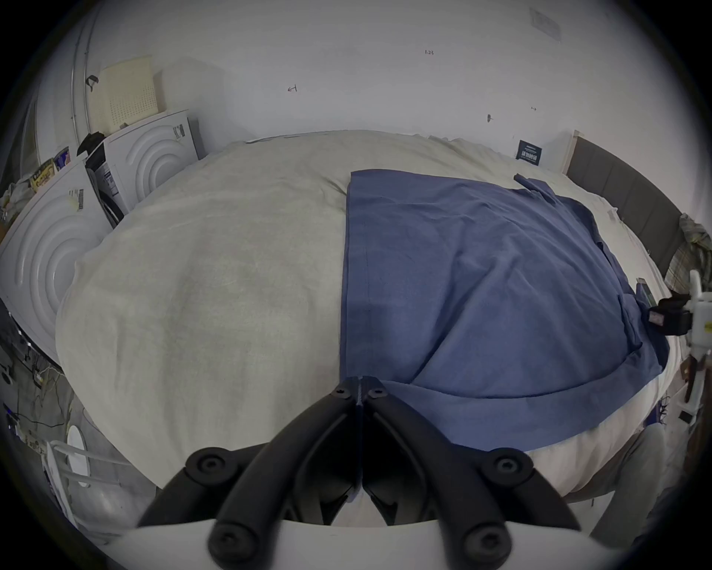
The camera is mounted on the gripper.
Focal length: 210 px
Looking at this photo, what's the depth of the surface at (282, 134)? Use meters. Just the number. 0.879
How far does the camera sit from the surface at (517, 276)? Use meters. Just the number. 0.197
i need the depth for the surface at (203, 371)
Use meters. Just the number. 0.137
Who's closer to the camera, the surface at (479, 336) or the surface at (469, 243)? surface at (479, 336)
